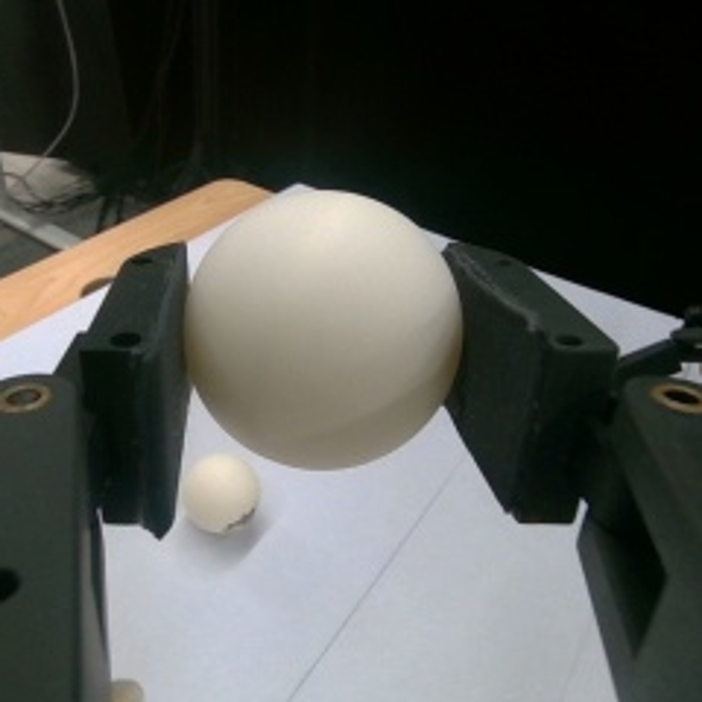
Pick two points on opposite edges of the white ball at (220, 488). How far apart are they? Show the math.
Real size ≈ 3.7 cm
Edge pixels: (220, 454), (220, 530)
Size in the image = 530 − 454 = 76 px
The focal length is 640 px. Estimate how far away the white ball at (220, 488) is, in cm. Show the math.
Distance = focal length × real size / size in the image = 640 × 3.7 / 76 = 31.2 cm
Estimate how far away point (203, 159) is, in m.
1.645
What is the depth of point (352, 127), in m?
1.466
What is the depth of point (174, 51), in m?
1.607
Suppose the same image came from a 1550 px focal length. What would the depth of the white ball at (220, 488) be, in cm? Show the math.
Distance = focal length × real size / size in the image = 1550 × 3.7 / 76 = 75.5 cm
